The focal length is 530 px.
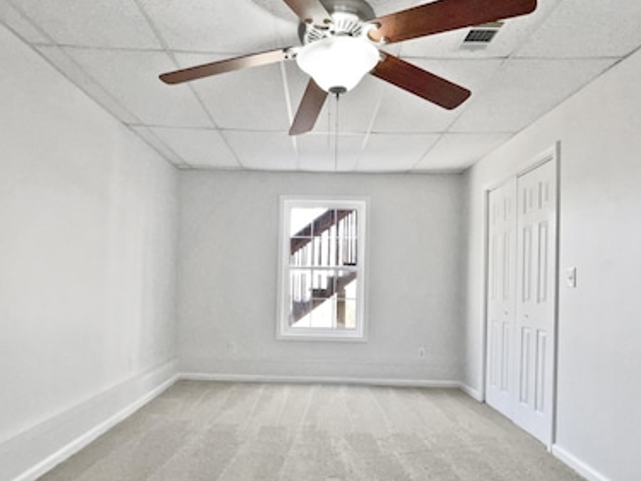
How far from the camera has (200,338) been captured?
589 centimetres

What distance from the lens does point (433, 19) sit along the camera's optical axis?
6.33 feet

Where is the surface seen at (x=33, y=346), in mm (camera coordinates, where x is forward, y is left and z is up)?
(2873, 1612, -599)

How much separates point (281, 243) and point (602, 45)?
3.88 metres

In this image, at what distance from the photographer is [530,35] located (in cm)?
270

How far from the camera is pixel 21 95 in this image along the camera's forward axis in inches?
111

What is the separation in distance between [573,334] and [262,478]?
2.11m

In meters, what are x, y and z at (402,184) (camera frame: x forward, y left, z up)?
(6.07, -0.92, 0.61)

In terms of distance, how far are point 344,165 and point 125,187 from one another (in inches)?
89.1

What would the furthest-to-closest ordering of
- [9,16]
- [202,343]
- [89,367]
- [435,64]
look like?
[202,343]
[89,367]
[435,64]
[9,16]

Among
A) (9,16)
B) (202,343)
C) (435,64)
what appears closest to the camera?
(9,16)

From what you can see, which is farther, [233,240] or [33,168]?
[233,240]

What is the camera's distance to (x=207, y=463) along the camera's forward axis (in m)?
3.11

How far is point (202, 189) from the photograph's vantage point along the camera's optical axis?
238 inches

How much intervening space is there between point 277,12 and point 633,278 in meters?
2.19

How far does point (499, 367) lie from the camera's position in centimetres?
470

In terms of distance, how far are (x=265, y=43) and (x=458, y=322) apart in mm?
4089

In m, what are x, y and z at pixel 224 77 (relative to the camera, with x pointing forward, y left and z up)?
(3.28, 0.59, 0.97)

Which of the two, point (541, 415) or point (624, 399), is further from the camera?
point (541, 415)

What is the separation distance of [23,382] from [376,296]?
12.9ft

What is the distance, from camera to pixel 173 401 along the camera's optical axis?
4762mm

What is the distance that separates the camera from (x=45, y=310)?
302cm

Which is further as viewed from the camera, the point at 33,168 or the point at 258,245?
the point at 258,245
